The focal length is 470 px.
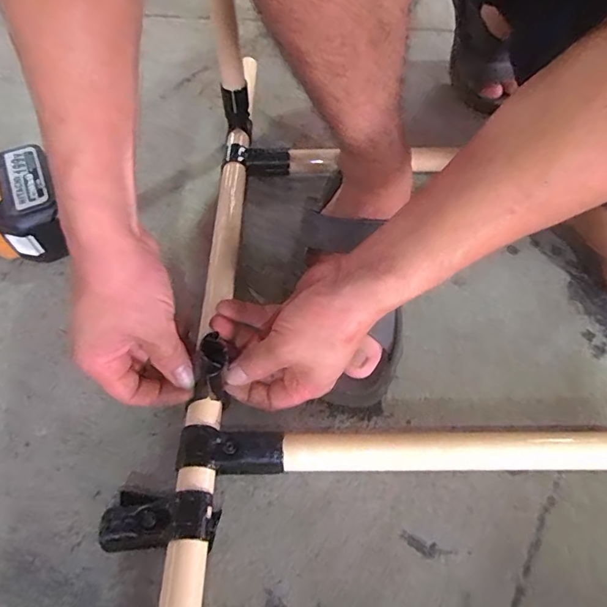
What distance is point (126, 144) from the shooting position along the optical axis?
0.317 metres

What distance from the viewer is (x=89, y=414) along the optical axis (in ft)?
1.362

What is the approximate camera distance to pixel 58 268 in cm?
50.2

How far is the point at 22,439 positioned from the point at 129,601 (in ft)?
0.541

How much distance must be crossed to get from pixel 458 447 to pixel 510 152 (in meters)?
0.218

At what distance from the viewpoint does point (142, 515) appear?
34.2 centimetres

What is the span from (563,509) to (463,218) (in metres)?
0.240

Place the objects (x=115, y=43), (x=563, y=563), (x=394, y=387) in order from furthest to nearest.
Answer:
(x=394, y=387), (x=563, y=563), (x=115, y=43)

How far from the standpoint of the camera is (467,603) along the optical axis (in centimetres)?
32.7

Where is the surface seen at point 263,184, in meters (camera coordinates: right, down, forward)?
(-0.049, -0.145, 0.579)

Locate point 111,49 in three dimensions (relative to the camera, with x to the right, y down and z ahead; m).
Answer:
(-0.118, -0.155, 0.291)

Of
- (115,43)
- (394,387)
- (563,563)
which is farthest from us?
(394,387)

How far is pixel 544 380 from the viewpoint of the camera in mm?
425

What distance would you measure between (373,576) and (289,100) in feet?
1.896

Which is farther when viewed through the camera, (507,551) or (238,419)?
(238,419)

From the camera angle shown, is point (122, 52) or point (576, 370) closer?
point (122, 52)

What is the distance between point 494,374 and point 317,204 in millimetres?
261

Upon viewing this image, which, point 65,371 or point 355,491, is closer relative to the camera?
point 355,491

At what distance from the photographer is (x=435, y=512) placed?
14.16 inches

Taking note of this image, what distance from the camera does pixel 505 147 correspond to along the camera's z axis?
0.302m

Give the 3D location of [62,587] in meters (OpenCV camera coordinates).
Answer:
(-0.174, 0.204, 0.341)

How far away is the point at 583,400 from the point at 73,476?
0.433 metres

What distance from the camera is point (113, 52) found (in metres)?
0.292
